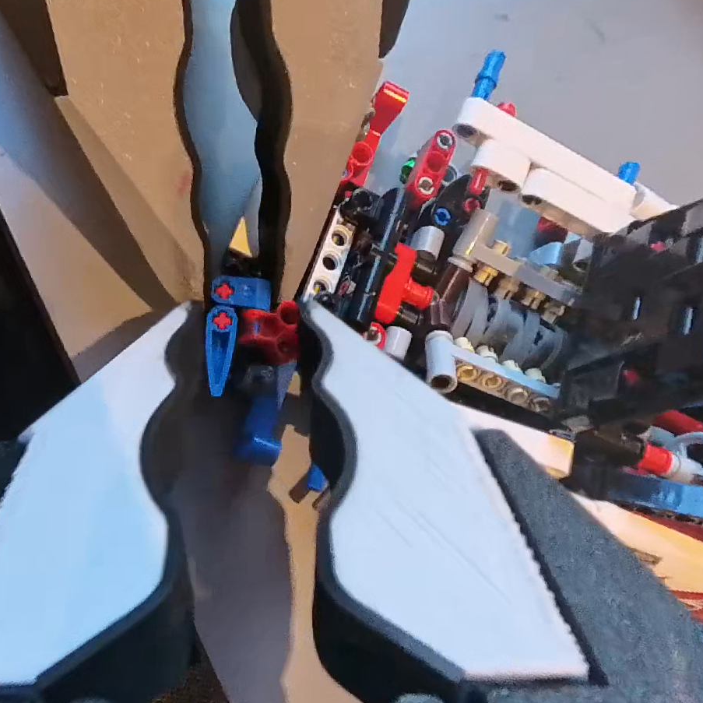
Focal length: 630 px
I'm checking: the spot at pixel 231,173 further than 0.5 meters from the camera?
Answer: no
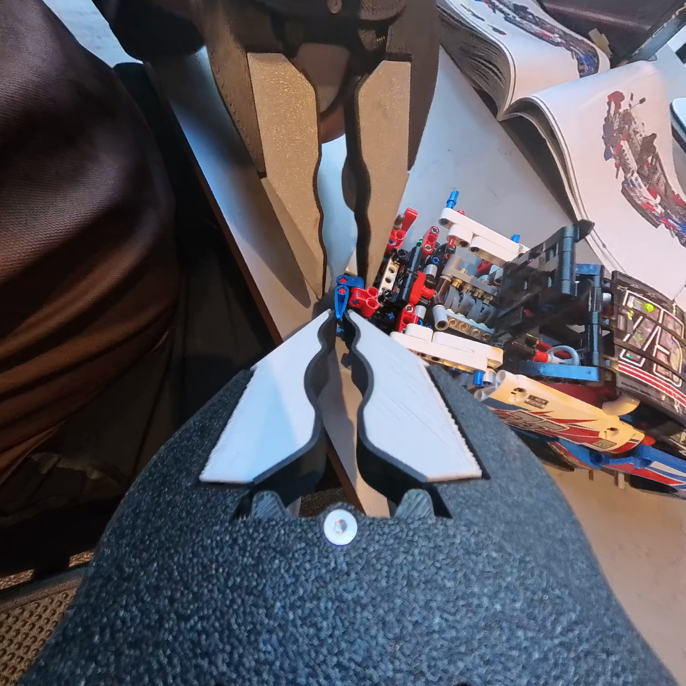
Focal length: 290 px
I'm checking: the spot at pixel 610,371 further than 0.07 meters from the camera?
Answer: yes
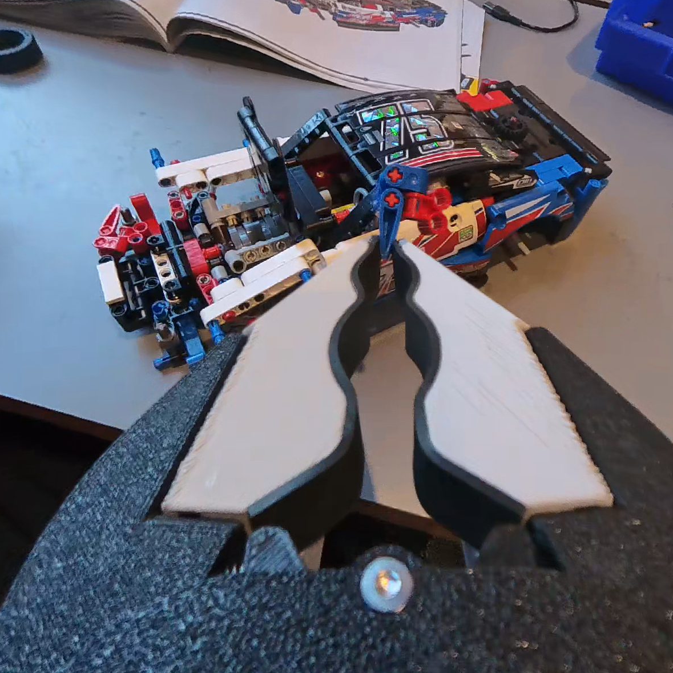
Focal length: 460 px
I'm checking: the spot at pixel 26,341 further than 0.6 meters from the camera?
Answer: no
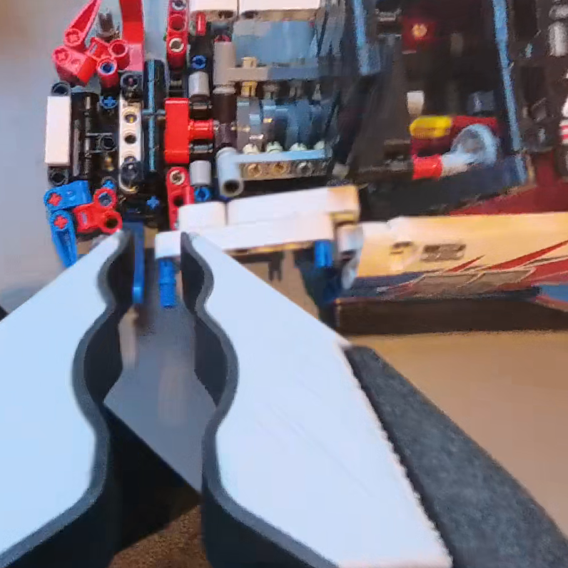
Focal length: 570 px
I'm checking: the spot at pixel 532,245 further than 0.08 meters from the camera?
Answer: yes
